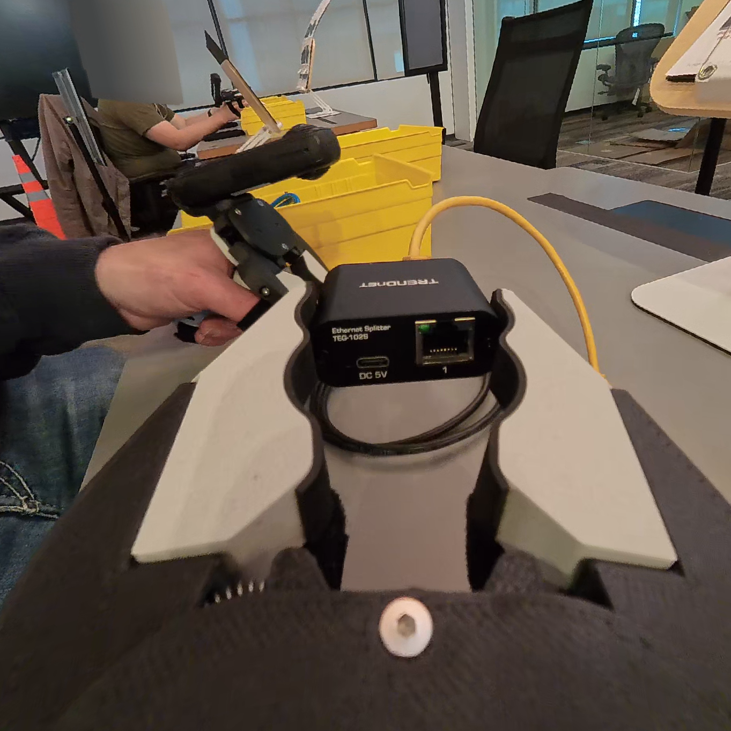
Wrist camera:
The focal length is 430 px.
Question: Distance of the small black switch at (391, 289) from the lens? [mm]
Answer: about 127 millimeters

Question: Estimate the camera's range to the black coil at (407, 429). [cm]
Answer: about 29.6 centimeters

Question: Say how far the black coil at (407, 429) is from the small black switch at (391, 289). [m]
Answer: about 0.182 meters

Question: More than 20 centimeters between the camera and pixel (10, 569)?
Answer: yes

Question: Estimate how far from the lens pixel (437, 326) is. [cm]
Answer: about 11.4 centimeters

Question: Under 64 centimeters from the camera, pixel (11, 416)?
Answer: yes

